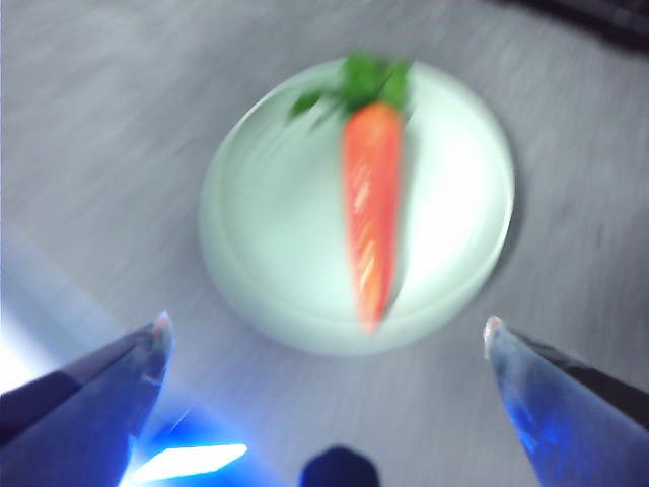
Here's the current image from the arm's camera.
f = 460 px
**Question:** What's the forward offset of the plate near (x=265, y=255) from the fingertips along the tool axis?
**Answer:** The plate near (x=265, y=255) is 0.177 m ahead.

**Question:** Give me the side offset to the plate near (x=265, y=255), measured from the fingertips.
**Answer:** Should be 0.046 m left.

